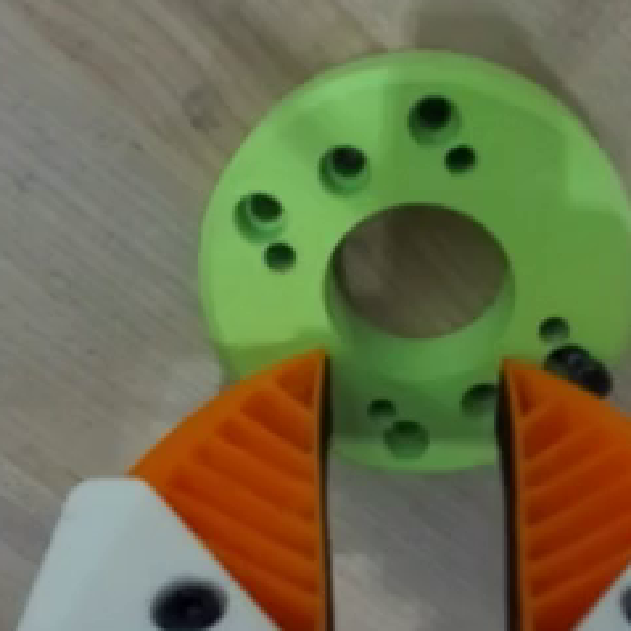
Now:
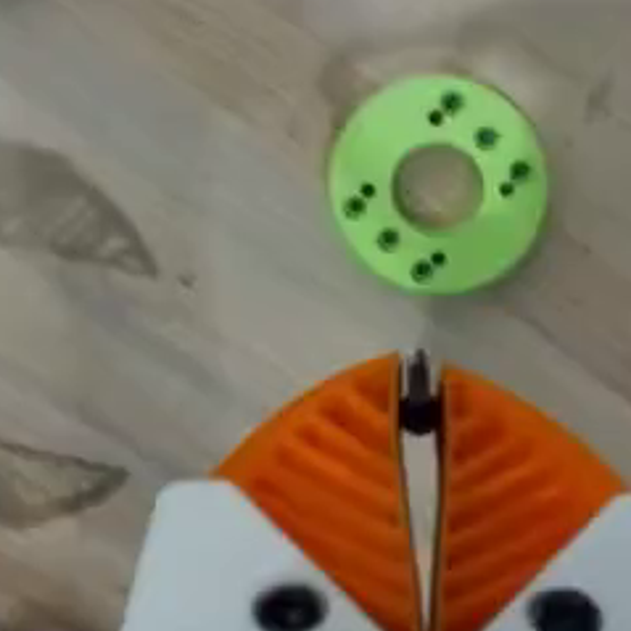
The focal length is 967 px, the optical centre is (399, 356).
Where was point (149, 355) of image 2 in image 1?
out of view
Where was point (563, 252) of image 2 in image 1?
out of view
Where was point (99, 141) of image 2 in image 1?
out of view
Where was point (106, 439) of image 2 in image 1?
out of view
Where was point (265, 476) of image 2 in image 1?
on the gripper
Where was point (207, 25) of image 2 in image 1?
out of view
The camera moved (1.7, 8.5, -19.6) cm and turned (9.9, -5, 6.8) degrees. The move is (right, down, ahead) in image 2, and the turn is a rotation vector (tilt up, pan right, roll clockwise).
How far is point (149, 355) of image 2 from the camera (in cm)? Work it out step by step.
Match in image 1: out of view, so can't triangulate
Estimated depth ≈ 43.9 cm
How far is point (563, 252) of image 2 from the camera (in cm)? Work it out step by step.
Match in image 1: out of view, so can't triangulate
Estimated depth ≈ 41.3 cm
